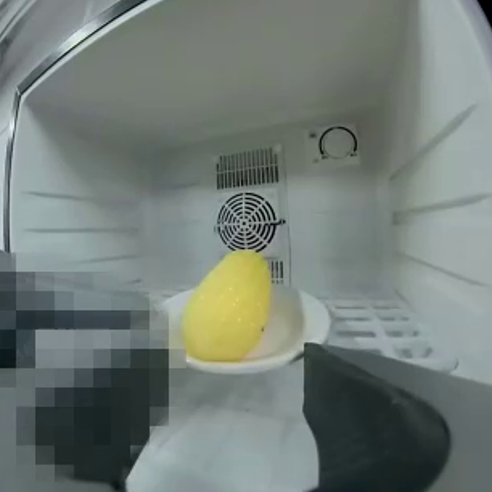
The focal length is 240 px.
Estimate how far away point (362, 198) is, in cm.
26.0
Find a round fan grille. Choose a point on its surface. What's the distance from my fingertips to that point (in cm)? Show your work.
Where the fingertips would meet: at (217, 335), depth ~ 10.7 cm
Round fan grille: at (246, 221), depth ~ 30.4 cm
Ahead = object depth - fingertip depth = 30.4 - 10.7 = 19.7 cm
Right of the fingertips ~ 2.4 cm
Down from the fingertips ~ -5.3 cm
Straight-line distance = sqrt(ahead**2 + right**2 + down**2) = sqrt(19.7**2 + 2.4**2 + (-5.3)**2) = 20.5 cm
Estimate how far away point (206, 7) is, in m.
0.129
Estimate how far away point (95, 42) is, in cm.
14.9
